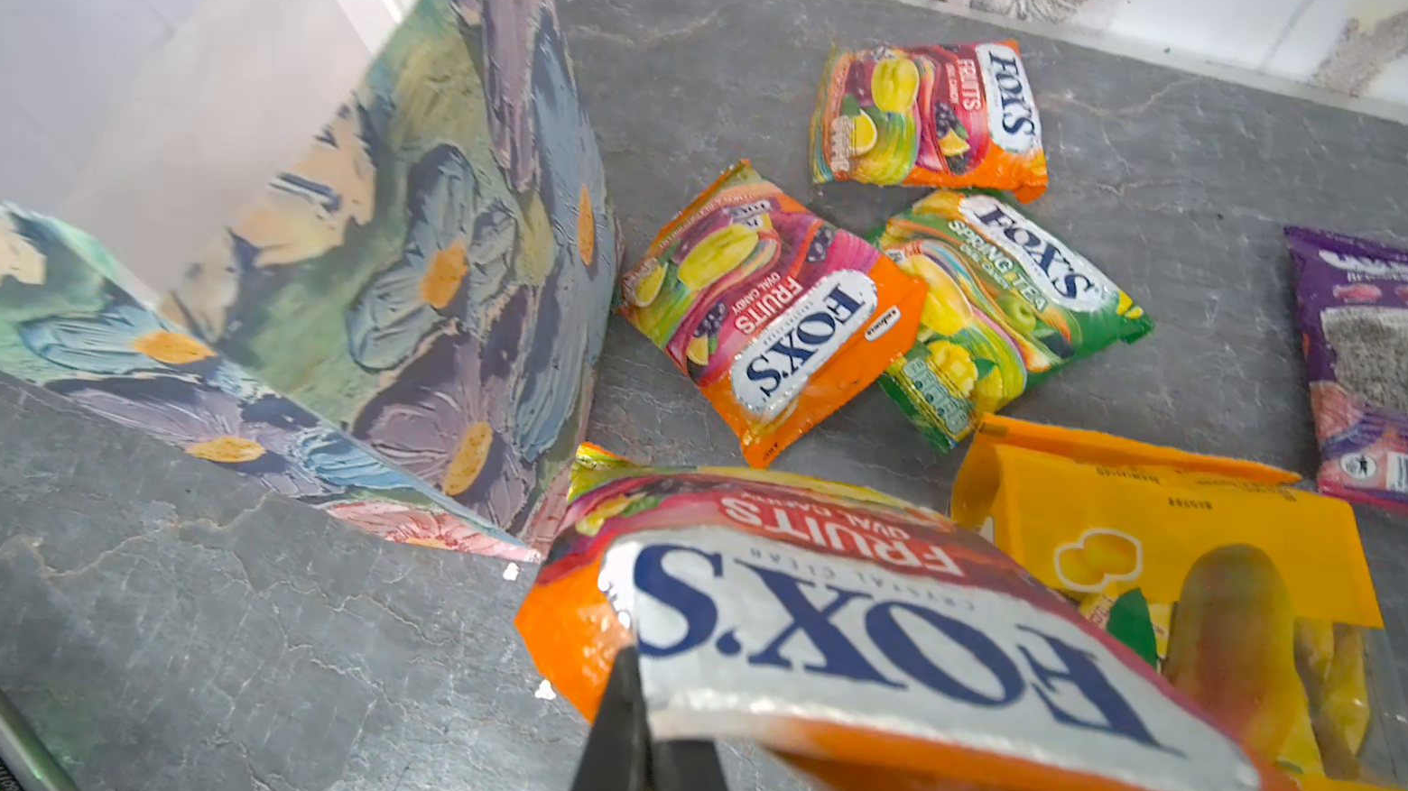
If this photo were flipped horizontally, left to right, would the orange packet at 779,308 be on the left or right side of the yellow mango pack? right
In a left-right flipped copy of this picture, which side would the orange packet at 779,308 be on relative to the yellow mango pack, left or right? right
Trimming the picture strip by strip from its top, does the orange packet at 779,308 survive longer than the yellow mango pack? no
